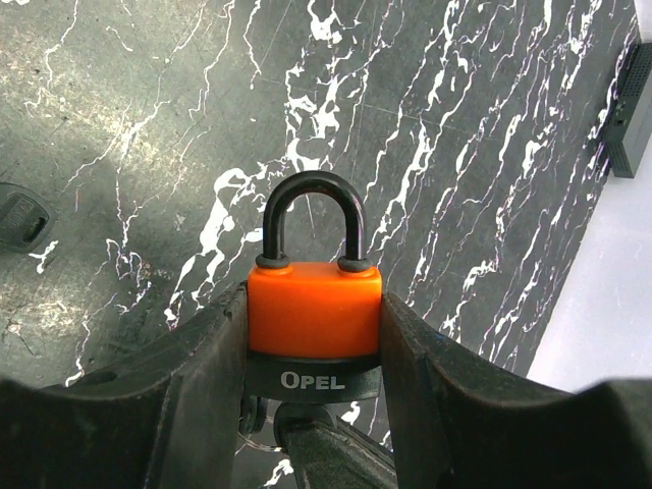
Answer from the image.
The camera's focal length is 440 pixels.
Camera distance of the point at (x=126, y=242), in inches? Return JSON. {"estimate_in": 8.4}
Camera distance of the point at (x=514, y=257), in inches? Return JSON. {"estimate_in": 19.6}
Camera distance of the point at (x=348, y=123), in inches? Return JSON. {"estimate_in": 11.5}
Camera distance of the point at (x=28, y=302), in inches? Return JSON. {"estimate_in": 7.5}
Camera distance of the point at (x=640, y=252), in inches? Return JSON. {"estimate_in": 23.8}
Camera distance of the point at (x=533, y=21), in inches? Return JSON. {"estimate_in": 16.4}
